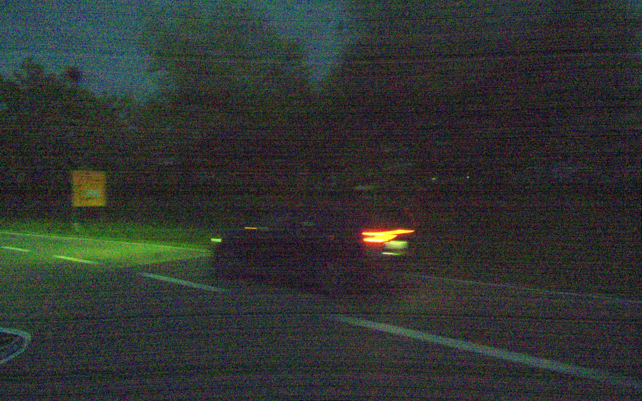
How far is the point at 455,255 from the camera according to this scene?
9946mm

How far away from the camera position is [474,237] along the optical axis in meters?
10.5

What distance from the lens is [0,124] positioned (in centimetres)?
3434

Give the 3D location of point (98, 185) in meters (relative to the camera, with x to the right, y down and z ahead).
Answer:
(-16.57, -1.53, 24.42)

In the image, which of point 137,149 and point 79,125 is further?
point 79,125

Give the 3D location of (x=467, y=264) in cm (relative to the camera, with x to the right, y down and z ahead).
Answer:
(417, 157, 933)

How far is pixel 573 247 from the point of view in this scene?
9006 millimetres

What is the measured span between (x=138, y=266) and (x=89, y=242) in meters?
9.92

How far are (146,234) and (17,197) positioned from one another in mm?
37122

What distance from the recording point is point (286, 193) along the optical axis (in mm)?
17034

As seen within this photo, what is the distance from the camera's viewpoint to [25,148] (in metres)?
36.4

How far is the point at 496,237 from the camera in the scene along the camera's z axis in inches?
409

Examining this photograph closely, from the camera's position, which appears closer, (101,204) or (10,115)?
(101,204)

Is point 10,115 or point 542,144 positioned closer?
point 542,144

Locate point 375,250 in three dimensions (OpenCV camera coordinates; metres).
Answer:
(0.88, 0.69, 5.39)

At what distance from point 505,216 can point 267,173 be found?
1085 centimetres

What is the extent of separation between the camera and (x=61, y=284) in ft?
23.0

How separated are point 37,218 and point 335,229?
3975 cm

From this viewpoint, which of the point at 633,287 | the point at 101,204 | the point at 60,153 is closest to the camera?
the point at 633,287

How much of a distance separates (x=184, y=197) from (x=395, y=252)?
1976 cm

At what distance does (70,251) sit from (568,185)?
19.2m

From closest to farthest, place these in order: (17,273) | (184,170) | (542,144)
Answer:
(17,273), (542,144), (184,170)

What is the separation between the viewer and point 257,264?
22.6 ft
